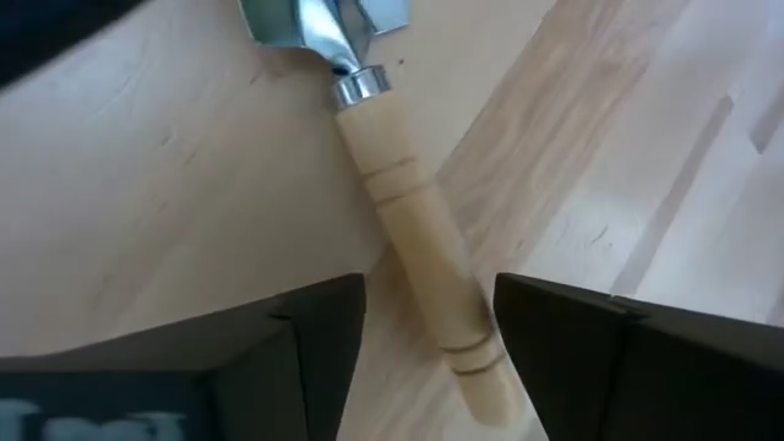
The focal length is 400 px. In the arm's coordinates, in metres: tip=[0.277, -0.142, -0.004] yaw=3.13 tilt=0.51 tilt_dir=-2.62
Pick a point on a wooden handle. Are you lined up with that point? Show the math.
Wooden handle: pixel (412, 207)
Where the gripper would land: (431, 293)
Error right in the image ≈ -0.007 m
Error up in the image ≈ 0.024 m
Image right, in the arm's axes = (cos(yaw), sin(yaw)) = (cos(3.13), sin(3.13)) = (-1.000, 0.012)
Image up, in the arm's axes = (-sin(yaw), cos(yaw)) = (-0.012, -1.000)
Move = error right * image right + error up * image up = -0.007 * (-1.000, 0.012) + 0.024 * (-0.012, -1.000) = (0.007, -0.024) m
Goal = tip + move = (0.277, -0.142) + (0.007, -0.024) = (0.284, -0.166) m
Length of the move = sqrt(0.007^2 + (-0.024)^2) = 0.025 m
Lined up (within 0.02 m)? 0.025 >= 0.02, so no
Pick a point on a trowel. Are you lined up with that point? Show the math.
Trowel: pixel (331, 26)
Where the gripper would land: (431, 293)
Error right in the image ≈ -0.027 m
Error up in the image ≈ 0.067 m
Image right, in the arm's axes = (cos(yaw), sin(yaw)) = (cos(3.13), sin(3.13)) = (-1.000, 0.012)
Image up, in the arm's axes = (-sin(yaw), cos(yaw)) = (-0.012, -1.000)
Move = error right * image right + error up * image up = -0.027 * (-1.000, 0.012) + 0.067 * (-0.012, -1.000) = (0.026, -0.067) m
Goal = tip + move = (0.277, -0.142) + (0.026, -0.067) = (0.303, -0.209) m
Length of the move = sqrt(0.026^2 + (-0.067)^2) = 0.072 m
Lined up (within 0.02 m)? 0.072 >= 0.02, so no
